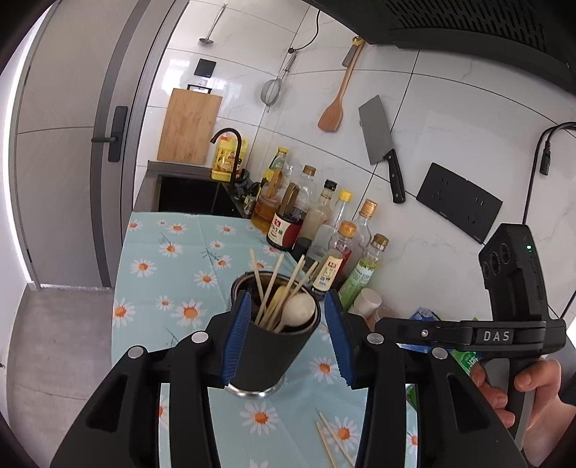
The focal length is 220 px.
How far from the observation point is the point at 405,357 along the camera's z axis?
6.7cm

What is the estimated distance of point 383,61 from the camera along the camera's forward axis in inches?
16.99

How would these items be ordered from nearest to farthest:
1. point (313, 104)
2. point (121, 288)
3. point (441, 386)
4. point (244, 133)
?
point (441, 386) → point (121, 288) → point (313, 104) → point (244, 133)

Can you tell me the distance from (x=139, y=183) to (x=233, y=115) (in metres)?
0.591

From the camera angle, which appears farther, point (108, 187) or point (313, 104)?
point (108, 187)

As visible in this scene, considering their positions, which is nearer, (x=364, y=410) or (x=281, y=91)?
(x=364, y=410)

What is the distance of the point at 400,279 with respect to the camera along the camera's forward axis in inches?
17.20

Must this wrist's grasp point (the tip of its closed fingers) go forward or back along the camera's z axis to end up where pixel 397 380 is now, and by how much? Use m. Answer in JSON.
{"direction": "back", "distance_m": 0.077}

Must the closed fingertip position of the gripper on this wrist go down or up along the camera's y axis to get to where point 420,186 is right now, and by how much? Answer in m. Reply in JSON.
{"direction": "up", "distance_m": 0.149}

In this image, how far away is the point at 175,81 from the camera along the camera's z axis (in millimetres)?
730

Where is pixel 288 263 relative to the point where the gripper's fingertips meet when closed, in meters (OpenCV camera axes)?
(-0.002, 0.029, 0.494)

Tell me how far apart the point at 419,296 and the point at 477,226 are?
7.38 inches

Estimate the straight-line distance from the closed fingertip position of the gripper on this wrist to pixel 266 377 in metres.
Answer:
0.187

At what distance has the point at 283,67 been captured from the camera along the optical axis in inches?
34.47

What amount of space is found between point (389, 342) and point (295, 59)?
3.820 feet

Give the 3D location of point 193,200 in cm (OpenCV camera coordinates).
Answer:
(-48.0, -20.3, 103.5)

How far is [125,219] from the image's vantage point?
98.0 centimetres

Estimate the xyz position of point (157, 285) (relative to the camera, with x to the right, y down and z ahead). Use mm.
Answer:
(-263, 89, 380)

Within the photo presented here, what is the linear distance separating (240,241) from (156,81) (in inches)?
34.17

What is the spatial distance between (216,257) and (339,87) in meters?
0.641

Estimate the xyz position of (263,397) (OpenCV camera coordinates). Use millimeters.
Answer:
(-38, 235, 271)

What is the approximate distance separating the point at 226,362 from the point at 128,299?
378 mm

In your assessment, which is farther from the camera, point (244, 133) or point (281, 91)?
point (244, 133)

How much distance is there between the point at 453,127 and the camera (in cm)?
31.8

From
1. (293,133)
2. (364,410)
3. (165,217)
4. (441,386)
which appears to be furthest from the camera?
(293,133)

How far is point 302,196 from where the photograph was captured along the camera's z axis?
61.5 cm

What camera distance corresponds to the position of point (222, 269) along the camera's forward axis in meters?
0.502
